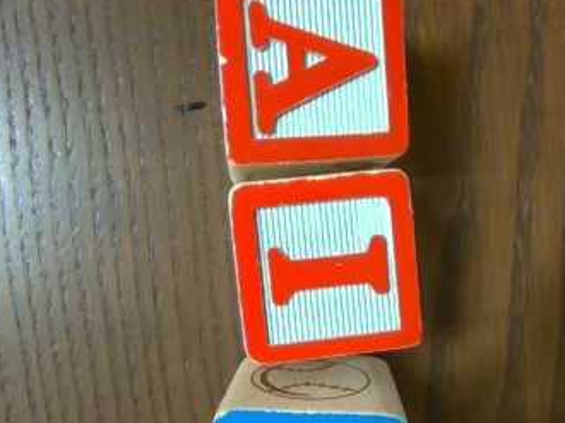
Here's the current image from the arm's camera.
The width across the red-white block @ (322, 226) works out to 0.027 m.
